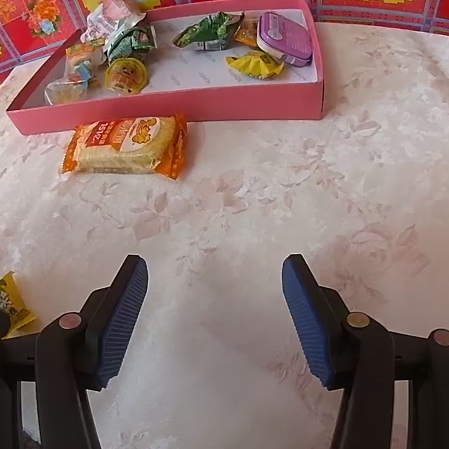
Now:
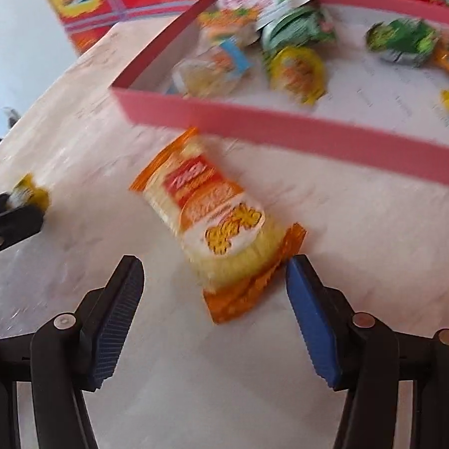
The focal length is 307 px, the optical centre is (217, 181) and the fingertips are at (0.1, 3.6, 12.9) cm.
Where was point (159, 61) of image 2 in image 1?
[40, 88]
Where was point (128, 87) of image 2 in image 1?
[19, 109]
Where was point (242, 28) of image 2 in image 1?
[93, 52]
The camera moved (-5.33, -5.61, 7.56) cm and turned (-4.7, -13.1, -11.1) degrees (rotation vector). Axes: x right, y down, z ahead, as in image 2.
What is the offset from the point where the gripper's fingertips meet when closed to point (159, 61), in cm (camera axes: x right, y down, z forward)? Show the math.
In image 1: (40, 88)
Lens distortion: too large to triangulate
Depth ~ 23.1 cm
Right of the camera ~ -4.7 cm
Down from the camera ~ -9.7 cm
From the fingertips = (right, down, depth) - fingertips = (-4.7, -9.7, 23.1) - (0.1, 3.6, 12.9) = (-4.8, -13.3, 10.2) cm
Between the fingers? no
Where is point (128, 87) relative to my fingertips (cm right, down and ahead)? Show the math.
In image 1: (19, 109)
Lens distortion: too large to triangulate
Depth ~ 20.8 cm
Right of the camera ~ -6.4 cm
Down from the camera ~ -6.8 cm
From the fingertips = (right, down, depth) - fingertips = (-6.4, -6.8, 20.8) - (0.1, 3.6, 12.9) = (-6.5, -10.4, 7.9) cm
Between the fingers? no
